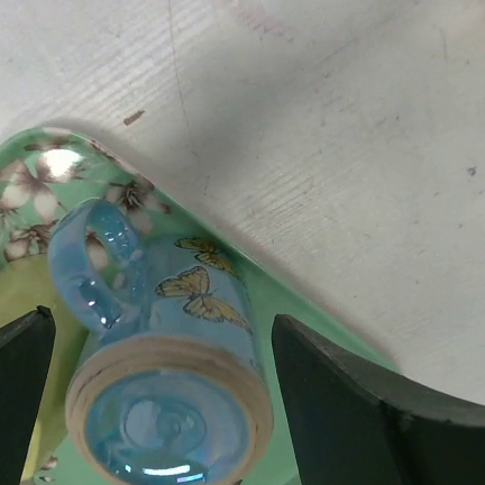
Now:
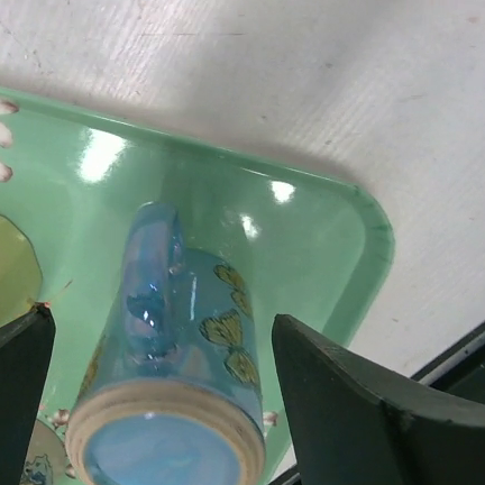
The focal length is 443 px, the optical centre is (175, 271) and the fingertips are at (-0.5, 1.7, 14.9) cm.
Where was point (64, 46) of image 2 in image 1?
[234, 184]
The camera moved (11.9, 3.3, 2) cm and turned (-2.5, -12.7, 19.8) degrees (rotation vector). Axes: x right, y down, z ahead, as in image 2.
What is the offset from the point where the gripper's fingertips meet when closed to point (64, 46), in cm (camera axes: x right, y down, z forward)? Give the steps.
In image 1: (234, 184)
Lens distortion: small
Without the rotation = (234, 184) rotated by (2.5, 12.7, -19.8) degrees = (298, 126)
Disparity in x = 298 - 64 = 234 px
Pixels from centre = 298 - 175 = 123 px
Depth = (focal length * move right - pixels from centre * move ahead) / disparity = (443 * 11.9 - 123 * 2) / 234 = (5271.7 - 246) / 234 = 5025.7 / 234 = 21.5 cm
Right of the camera = (x - centre x) * depth / focal length = (64 - 175) * 21.5 / 443 = -5.4 cm
Down from the camera = (y - centre y) * depth / focal length = (46 - 271) * 21.5 / 443 = -10.9 cm
From the fingertips = (right, down, depth) - fingertips = (-5.4, -10.9, 21.5) - (-0.5, 1.7, 14.9) = (-4.9, -12.6, 6.6) cm
Between the fingers? no
